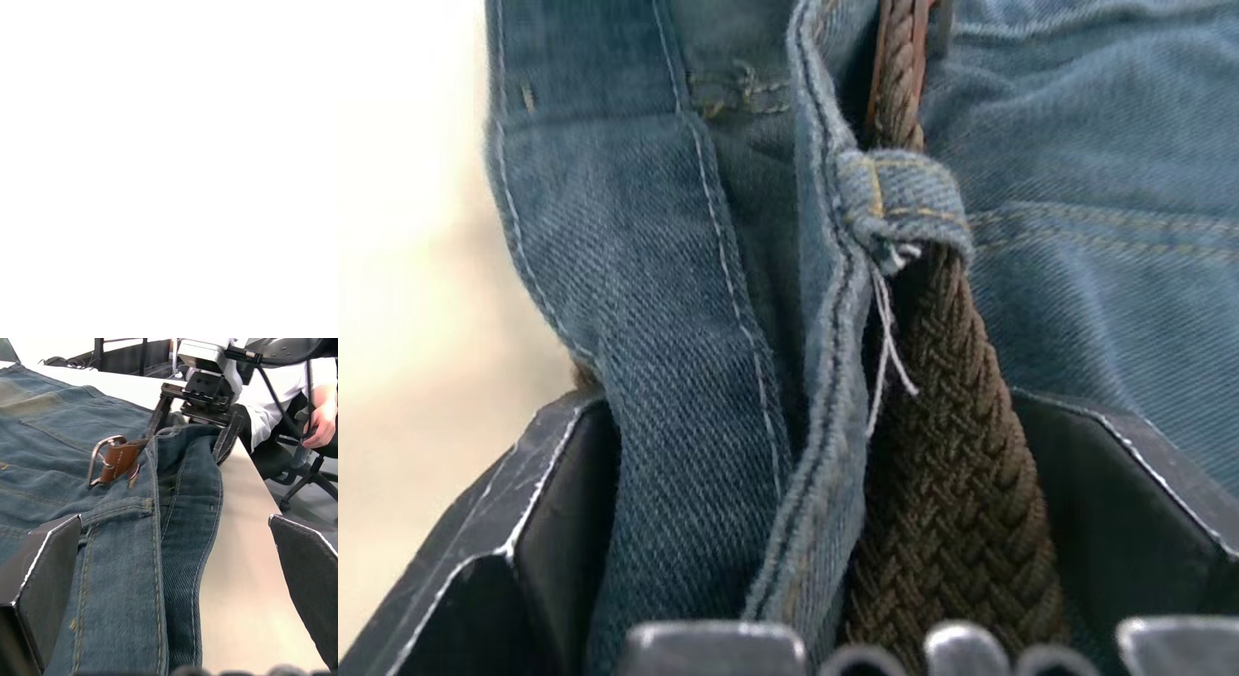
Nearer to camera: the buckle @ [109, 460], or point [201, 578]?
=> point [201, 578]
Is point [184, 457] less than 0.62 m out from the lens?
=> yes
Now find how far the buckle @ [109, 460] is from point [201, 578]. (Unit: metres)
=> roughly 0.118 m
